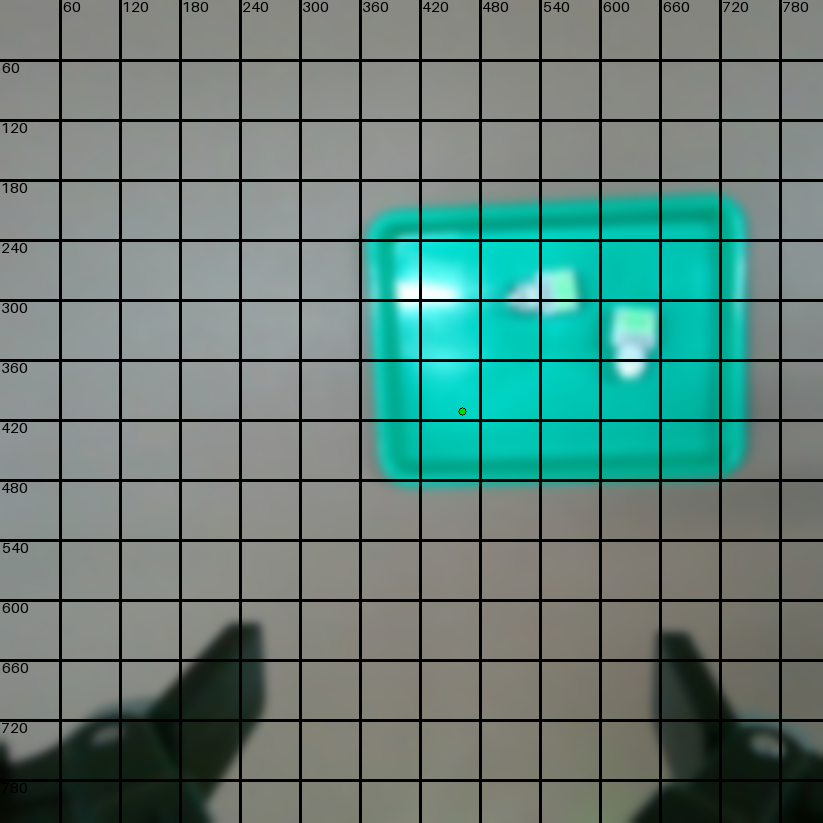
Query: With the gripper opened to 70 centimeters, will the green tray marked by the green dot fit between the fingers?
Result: Yes.
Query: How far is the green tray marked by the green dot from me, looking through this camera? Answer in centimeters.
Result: 63.6
